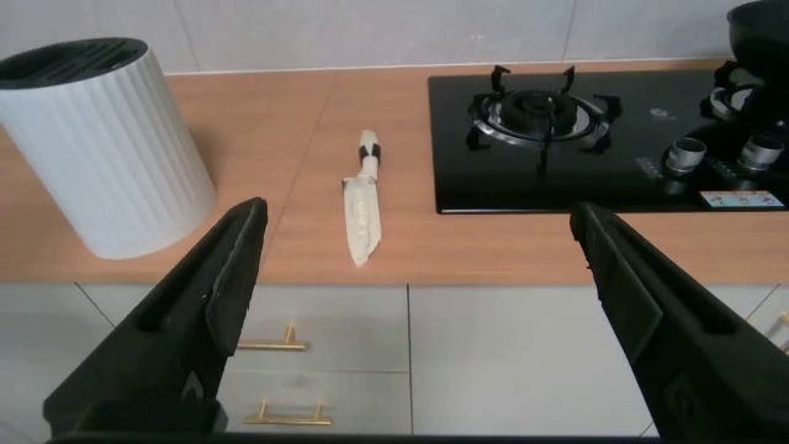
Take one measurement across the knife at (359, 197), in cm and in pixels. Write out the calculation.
Real size ≈ 4.0 cm
Opposite edges: (343, 198), (377, 197)
Apparent size = √((377 - 343)² + (198 - 197)²) = 34 px
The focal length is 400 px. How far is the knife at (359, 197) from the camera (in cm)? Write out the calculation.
Distance from the camera = focal length · real size / apparent size = 400 · 4.0 / 34 = 47.1 cm
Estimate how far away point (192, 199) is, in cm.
48.5
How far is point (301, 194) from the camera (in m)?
0.498
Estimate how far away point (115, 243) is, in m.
0.440
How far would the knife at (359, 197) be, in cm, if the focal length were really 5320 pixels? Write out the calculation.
Distance from the camera = focal length · real size / apparent size = 5320 · 4.0 / 34 = 625.9 cm
